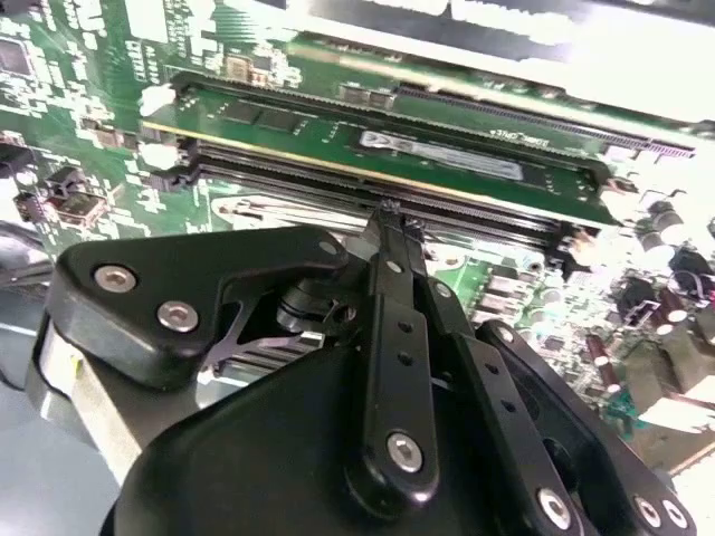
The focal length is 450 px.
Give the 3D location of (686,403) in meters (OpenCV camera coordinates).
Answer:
(0.126, 0.053, 0.167)

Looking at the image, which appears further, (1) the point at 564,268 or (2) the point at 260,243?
(1) the point at 564,268

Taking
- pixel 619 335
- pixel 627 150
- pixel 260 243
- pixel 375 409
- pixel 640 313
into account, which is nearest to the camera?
pixel 375 409

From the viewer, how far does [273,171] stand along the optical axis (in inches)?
6.50

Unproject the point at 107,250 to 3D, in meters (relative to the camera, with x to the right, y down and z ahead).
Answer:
(-0.043, -0.003, 0.077)

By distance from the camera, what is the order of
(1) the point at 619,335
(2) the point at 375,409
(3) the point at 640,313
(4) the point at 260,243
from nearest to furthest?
1. (2) the point at 375,409
2. (4) the point at 260,243
3. (3) the point at 640,313
4. (1) the point at 619,335

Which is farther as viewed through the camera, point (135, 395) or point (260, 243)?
point (260, 243)

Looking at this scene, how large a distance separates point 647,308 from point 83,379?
7.04 inches

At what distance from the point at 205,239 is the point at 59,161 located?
0.425 feet

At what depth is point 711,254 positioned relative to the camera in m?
0.154

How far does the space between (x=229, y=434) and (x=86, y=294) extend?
0.102 ft

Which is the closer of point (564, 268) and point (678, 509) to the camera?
point (678, 509)

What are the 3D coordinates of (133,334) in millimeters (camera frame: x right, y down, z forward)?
(-33, 10, 66)

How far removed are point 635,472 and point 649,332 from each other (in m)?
0.123

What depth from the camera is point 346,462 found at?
0.064m

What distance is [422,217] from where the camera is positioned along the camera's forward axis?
0.160 metres

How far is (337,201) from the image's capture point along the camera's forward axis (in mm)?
165

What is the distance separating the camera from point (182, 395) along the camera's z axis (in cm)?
7.2

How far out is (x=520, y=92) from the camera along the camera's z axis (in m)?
0.123

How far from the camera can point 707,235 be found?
15.1 cm

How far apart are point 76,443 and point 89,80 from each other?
17.4 centimetres

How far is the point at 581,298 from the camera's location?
179 millimetres

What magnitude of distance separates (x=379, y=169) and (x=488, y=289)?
81mm
